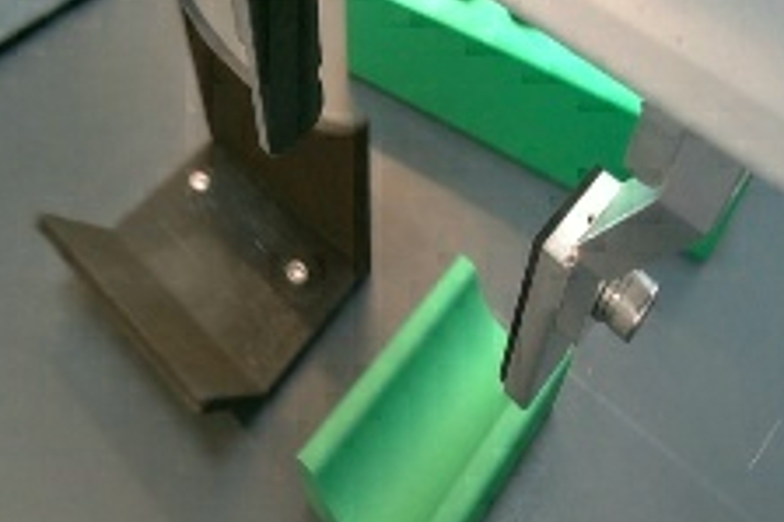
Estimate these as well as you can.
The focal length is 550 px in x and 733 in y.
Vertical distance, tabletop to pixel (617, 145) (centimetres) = 3.2
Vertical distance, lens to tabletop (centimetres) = 22.1
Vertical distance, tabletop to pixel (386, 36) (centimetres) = 3.0
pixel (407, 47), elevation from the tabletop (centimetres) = 3.0
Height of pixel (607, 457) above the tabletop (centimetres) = 0.0
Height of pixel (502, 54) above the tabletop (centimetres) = 4.7
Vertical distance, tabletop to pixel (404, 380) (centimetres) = 3.0
